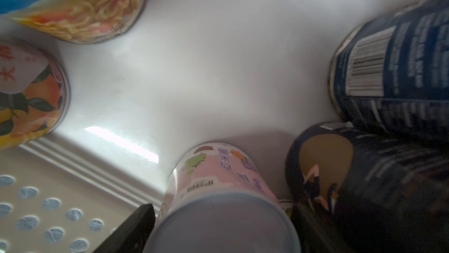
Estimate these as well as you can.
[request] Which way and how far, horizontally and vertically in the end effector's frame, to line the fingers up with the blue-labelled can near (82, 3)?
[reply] It's 0.063 metres left and 0.095 metres up.
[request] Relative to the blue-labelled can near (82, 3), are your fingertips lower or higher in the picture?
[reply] In the picture, the fingertips appear lower than the blue-labelled can near (82, 3).
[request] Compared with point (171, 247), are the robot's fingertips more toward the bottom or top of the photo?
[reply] The robot's fingertips are closer to the top edge than point (171, 247).
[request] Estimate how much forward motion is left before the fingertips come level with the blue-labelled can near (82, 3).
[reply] Estimated 0.028 metres.
